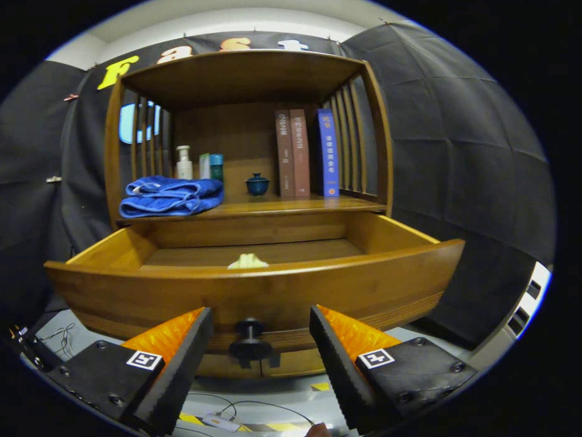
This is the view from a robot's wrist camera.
(1) How far apart are the surface at column 353, row 142 and the surface at column 192, row 199 in real space, point to point in cm? Digits only.
Solution: 40.3
(2) Okay, how far behind the surface at column 422, row 237 does the surface at column 179, row 231 sit in cm? Digits only.
Solution: 14.1
(3) Depth-wise, the surface at column 192, row 303 or the surface at column 192, row 199: which comes first?
Solution: surface at column 192, row 303
(4) How far is the surface at column 173, row 177 from me, looking through this camera in cm? Digits only.
Solution: 58.8
(5) Between the surface at column 179, row 231 and the surface at column 173, row 177, how far is it in cm? Digits only.
Solution: 30.5
